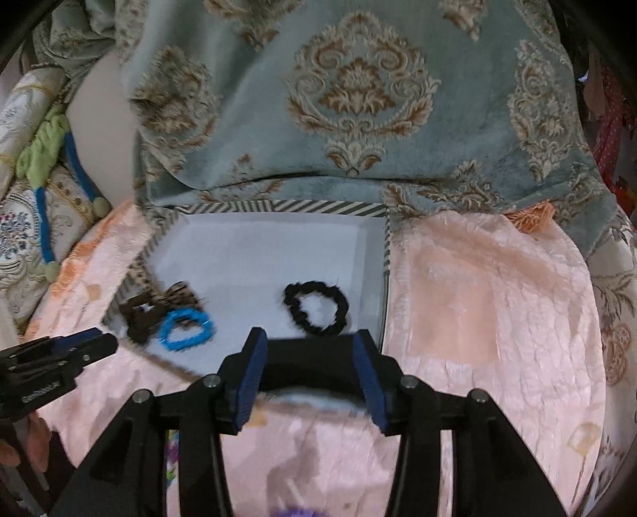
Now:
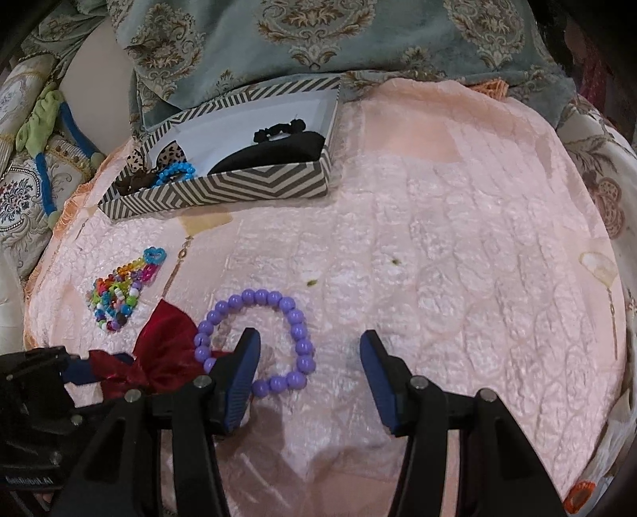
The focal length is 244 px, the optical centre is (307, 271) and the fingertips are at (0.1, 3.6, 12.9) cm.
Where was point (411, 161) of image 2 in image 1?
[454, 369]
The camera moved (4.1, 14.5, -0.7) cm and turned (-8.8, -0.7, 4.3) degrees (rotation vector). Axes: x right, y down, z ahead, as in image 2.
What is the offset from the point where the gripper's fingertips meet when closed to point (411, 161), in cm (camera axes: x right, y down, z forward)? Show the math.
Match in image 1: (454, 369)
Lens distortion: too large to triangulate
Depth ≈ 18.8 cm
Right of the camera ≈ 9.3 cm
Down from the camera ≈ -9.8 cm
From the fingertips = (right, down, depth) - fingertips = (9.3, -9.8, 18.8) - (0.1, 3.6, 12.9) = (9.2, -13.4, 5.9) cm
Would closing now pinch that exact spot? no
